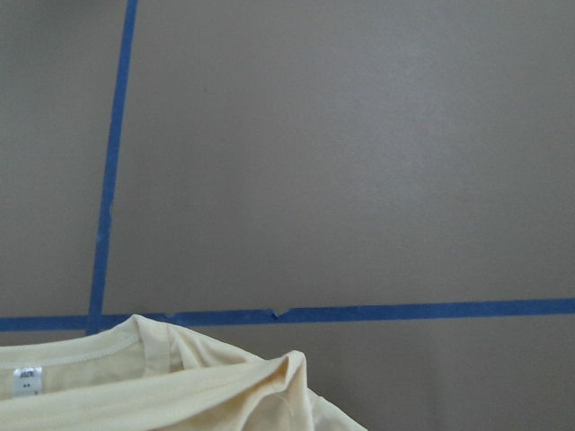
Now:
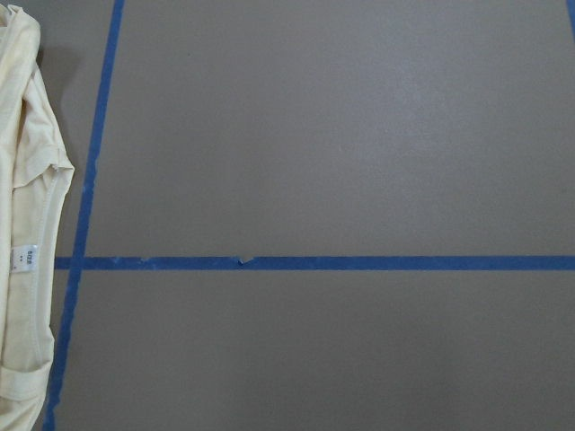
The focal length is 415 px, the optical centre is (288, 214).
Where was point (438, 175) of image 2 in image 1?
[479, 213]
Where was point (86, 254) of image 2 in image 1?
[104, 312]
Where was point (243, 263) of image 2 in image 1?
[277, 316]
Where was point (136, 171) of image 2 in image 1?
[154, 218]
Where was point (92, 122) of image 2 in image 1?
[105, 166]
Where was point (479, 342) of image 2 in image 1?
[540, 395]
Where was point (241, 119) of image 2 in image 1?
[265, 159]
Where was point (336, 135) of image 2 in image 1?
[367, 173]
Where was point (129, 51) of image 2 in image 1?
[141, 90]
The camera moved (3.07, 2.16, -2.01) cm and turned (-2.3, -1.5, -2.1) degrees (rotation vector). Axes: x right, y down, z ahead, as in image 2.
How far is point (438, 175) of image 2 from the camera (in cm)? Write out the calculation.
In image 1: (479, 213)
Lens distortion: small
Without the rotation = (479, 213) rotated by (2.3, 1.5, 2.1) degrees = (493, 204)
Shift in x = 493 - 438 = 55 px
Pixels from centre = 493 - 288 = 205 px
Depth = (focal length × move right - pixels from centre × move ahead) / shift = (415 × 3.07 - 205 × (-2.01)) / 55 = (1274.05 - (-412.05)) / 55 = 1686.1 / 55 = 30.7 cm
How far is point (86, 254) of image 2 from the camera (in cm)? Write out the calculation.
In image 1: (104, 312)
Lens distortion: small
Without the rotation = (104, 312) rotated by (2.3, 1.5, 2.1) degrees = (115, 287)
Shift in y = 287 - 254 = 33 px
Pixels from centre = 287 - 214 = 73 px
Depth = (focal length × move down - pixels from centre × move ahead) / shift = (415 × 2.16 - 73 × (-2.01)) / 33 = (896.4 - (-146.73)) / 33 = 1043.13 / 33 = 31.6 cm
